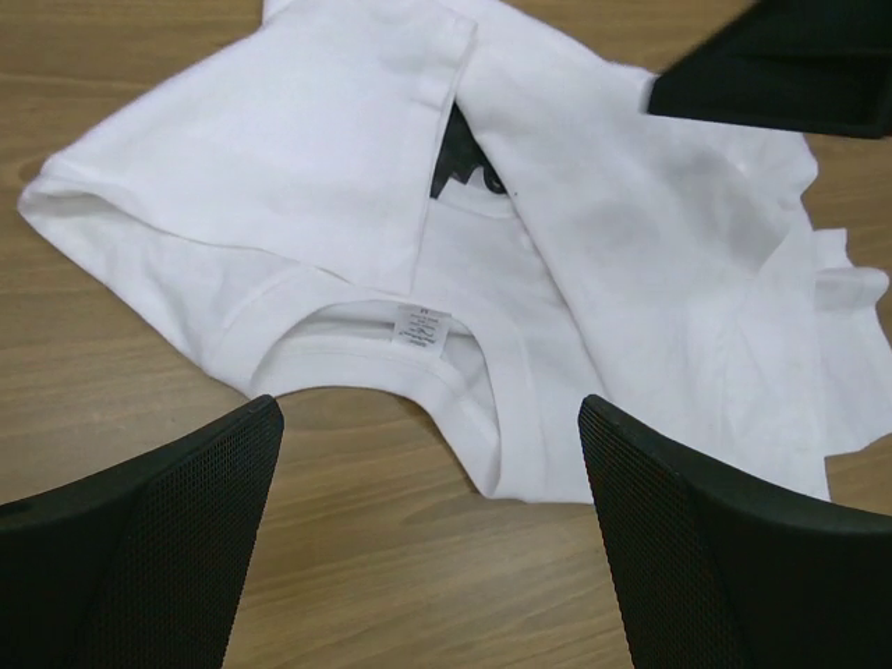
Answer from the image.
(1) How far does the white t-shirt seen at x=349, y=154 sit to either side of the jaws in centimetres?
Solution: About 5.3 cm to the left.
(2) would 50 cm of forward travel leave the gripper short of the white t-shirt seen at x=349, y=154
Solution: nope
